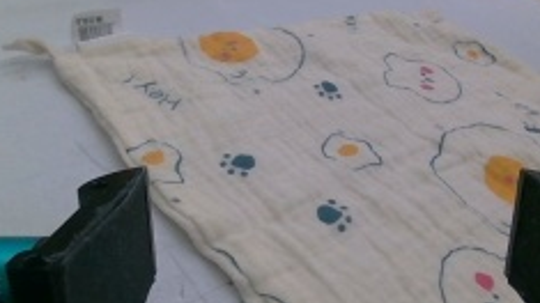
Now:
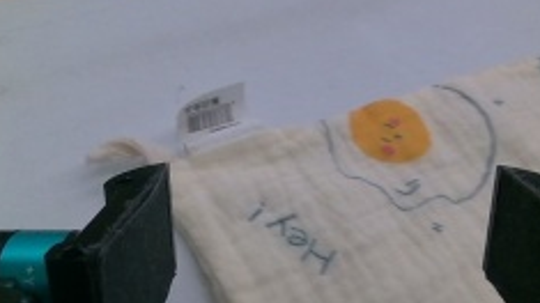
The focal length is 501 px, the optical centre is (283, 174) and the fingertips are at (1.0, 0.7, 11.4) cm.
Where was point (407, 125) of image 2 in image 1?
[242, 44]
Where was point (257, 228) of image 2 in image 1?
[127, 87]
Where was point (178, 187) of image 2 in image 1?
[70, 65]
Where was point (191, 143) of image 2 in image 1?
[81, 42]
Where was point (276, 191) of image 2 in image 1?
[143, 70]
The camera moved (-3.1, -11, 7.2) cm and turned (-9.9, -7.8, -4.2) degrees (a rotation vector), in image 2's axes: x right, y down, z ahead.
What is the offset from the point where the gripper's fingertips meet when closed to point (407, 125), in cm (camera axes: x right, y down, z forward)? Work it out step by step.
Same point in image 1: (242, 44)
Lens distortion: small
Without the rotation = (242, 44) rotated by (9.9, 7.8, 4.2) degrees = (324, -54)
Disparity in y = -54 - 125 = -179 px
Pixels from centre = -54 - 174 = -228 px
Depth = (focal length * move down - pixels from centre * move ahead) / disparity = (501 * (-11) - (-228) * 7.2) / (-179) = (-5511 - (-1641.6)) / (-179) = -3869.4 / (-179) = 21.6 cm
Right of the camera = (x - centre x) * depth / focal length = (407 - 283) * 21.6 / 501 = 5.3 cm
Down from the camera = (y - centre y) * depth / focal length = (125 - 174) * 21.6 / 501 = -2.1 cm
From the fingertips = (right, down, depth) - fingertips = (5.3, -2.1, 21.6) - (1.0, 0.7, 11.4) = (4.3, -2.8, 10.2) cm
Between the fingers? no
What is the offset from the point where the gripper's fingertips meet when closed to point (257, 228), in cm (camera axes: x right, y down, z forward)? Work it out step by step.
Same point in image 1: (127, 87)
Lens distortion: small
Without the rotation = (127, 87) rotated by (9.9, 7.8, 4.2) degrees = (204, -11)
Disparity in y = -11 - 228 = -239 px
Pixels from centre = -11 - 174 = -185 px
Depth = (focal length * move down - pixels from centre * move ahead) / disparity = (501 * (-11) - (-185) * 7.2) / (-239) = (-5511 - (-1332)) / (-239) = -4179 / (-239) = 17.5 cm
Right of the camera = (x - centre x) * depth / focal length = (257 - 283) * 17.5 / 501 = -0.9 cm
Down from the camera = (y - centre y) * depth / focal length = (228 - 174) * 17.5 / 501 = 1.9 cm
From the fingertips = (right, down, depth) - fingertips = (-0.9, 1.9, 17.5) - (1.0, 0.7, 11.4) = (-1.9, 1.2, 6.1) cm
Between the fingers? no
